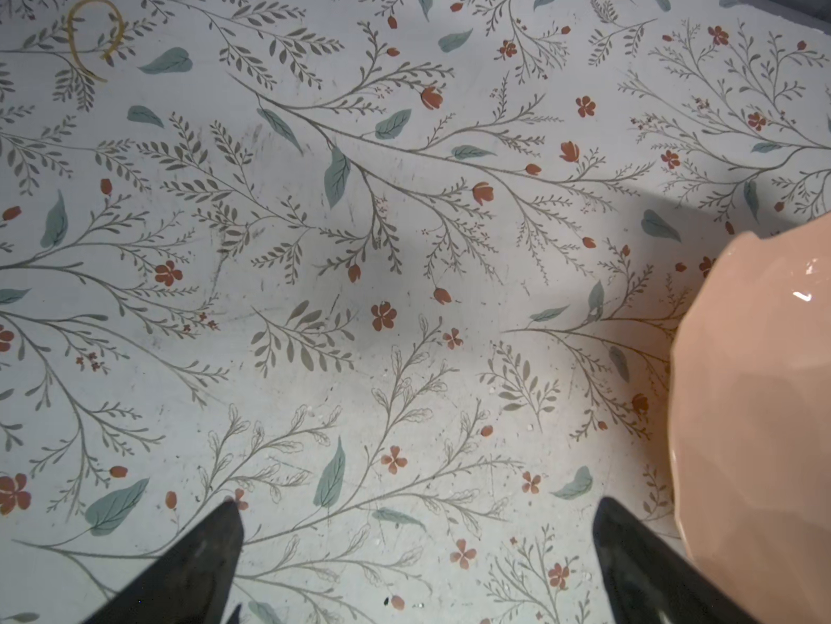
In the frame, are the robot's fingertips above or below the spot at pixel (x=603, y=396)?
below
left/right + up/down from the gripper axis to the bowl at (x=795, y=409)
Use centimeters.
25.5 to the right; 7.0 down
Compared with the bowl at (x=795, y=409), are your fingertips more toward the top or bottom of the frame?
bottom
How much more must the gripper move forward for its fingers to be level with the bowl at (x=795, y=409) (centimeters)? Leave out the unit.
12.1
